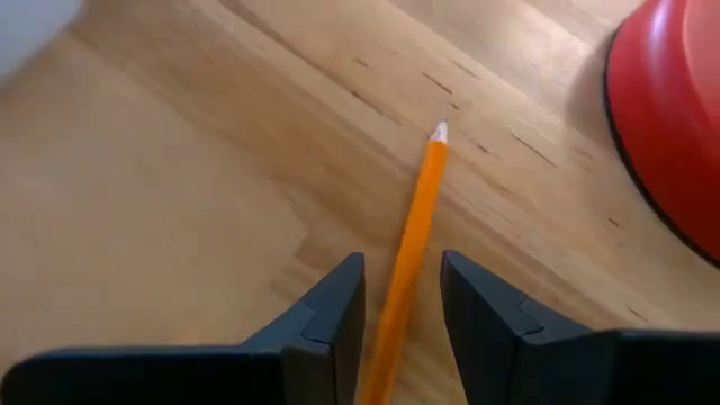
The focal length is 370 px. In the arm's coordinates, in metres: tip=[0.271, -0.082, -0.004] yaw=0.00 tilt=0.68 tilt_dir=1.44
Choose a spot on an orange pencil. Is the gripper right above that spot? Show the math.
Orange pencil: pixel (419, 214)
Spot straight below the gripper: (395, 268)
Offset right in the image ≈ 0.008 m
Offset up in the image ≈ 0.018 m
Image right, in the arm's axes = (cos(yaw), sin(yaw)) = (cos(0.00), sin(0.00)) = (1.000, 0.000)
Image up, in the arm's axes = (-sin(yaw), cos(yaw)) = (0.000, 1.000)
Move = offset right × image right + offset up × image up = 0.008 × (1.000, 0.000) + 0.018 × (0.000, 1.000) = (0.008, 0.018) m
Goal = tip + move = (0.271, -0.082) + (0.008, 0.018) = (0.279, -0.064) m
Length of the move = √(0.008² + 0.018²) = 0.01970 m
Lined up (within 0.02 m)? 0.01970 < 0.02, so yes
